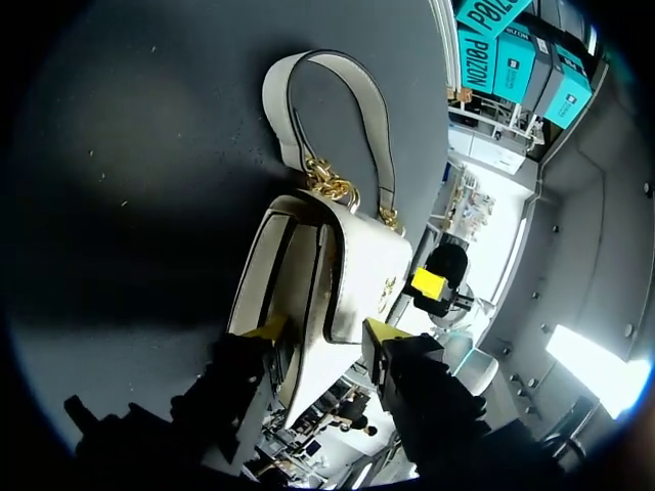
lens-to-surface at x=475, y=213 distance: 4.271 metres
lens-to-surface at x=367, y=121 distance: 0.140 metres
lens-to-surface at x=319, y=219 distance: 0.098 metres
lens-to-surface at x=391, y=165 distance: 0.181 metres
